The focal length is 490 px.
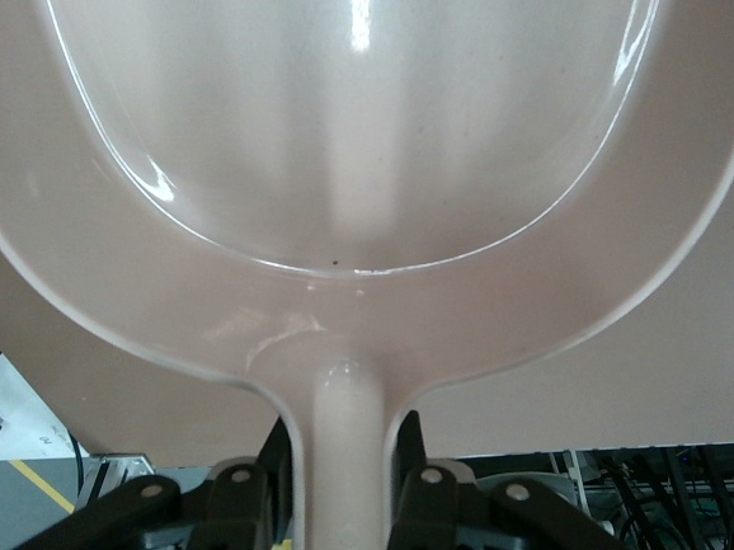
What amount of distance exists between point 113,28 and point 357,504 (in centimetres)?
17.4

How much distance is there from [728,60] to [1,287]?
1.638ft

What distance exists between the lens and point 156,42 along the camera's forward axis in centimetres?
17.2

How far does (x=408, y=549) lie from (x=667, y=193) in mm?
131

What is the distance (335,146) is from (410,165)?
29 mm

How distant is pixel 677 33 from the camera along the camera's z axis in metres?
0.152

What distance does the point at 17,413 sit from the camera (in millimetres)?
559

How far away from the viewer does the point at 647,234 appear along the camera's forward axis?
0.152 m

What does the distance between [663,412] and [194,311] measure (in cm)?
57.6

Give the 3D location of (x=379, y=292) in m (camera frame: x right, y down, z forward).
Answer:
(0.005, 0.007, 0.191)

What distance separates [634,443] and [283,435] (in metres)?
0.606

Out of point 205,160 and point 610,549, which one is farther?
point 205,160

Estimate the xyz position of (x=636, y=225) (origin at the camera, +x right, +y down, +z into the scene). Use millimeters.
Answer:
(88, -16, 157)

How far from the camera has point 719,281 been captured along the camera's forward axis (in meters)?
0.418

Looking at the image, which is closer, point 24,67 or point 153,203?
point 24,67

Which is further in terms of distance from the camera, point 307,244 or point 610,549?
point 307,244

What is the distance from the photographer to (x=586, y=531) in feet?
0.312

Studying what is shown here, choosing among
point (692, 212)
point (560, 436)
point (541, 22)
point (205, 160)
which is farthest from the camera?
point (560, 436)

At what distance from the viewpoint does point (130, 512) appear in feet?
0.337

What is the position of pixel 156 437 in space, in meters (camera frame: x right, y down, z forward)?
(-0.246, 0.190, 0.580)

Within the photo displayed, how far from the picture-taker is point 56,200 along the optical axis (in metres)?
0.160

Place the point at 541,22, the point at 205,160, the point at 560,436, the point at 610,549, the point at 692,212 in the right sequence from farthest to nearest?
1. the point at 560,436
2. the point at 205,160
3. the point at 541,22
4. the point at 692,212
5. the point at 610,549

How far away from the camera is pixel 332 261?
0.197 metres
